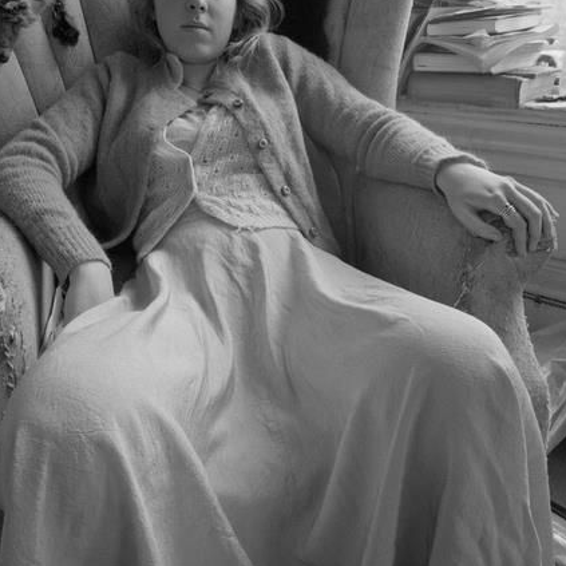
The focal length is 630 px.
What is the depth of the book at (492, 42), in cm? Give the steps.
Edge pixels: (413, 48), (554, 39)
Physical span ≈ 33.9 cm
Span in the image = sqrt((554 - 413)^2 + (48 - 39)^2) = 141 px
Distance from the camera = focal length * physical span / span in the image = 630 * 33.9 / 141 = 151.5 cm
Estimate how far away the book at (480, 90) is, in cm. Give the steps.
Edge pixels: (402, 90), (557, 87)
Physical span ≈ 38.8 cm
Span in the image = sqrt((557 - 402)^2 + (90 - 87)^2) = 155 px
Distance from the camera = focal length * physical span / span in the image = 630 * 38.8 / 155 = 157.7 cm
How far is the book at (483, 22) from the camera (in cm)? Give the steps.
Edge pixels: (426, 26), (542, 16)
Physical span ≈ 28.0 cm
Span in the image = sqrt((542 - 426)^2 + (26 - 16)^2) = 116 px
Distance from the camera = focal length * physical span / span in the image = 630 * 28.0 / 116 = 152.1 cm
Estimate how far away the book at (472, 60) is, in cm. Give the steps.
Edge pixels: (412, 56), (541, 55)
Physical span ≈ 32.2 cm
Span in the image = sqrt((541 - 412)^2 + (56 - 55)^2) = 129 px
Distance from the camera = focal length * physical span / span in the image = 630 * 32.2 / 129 = 157.3 cm
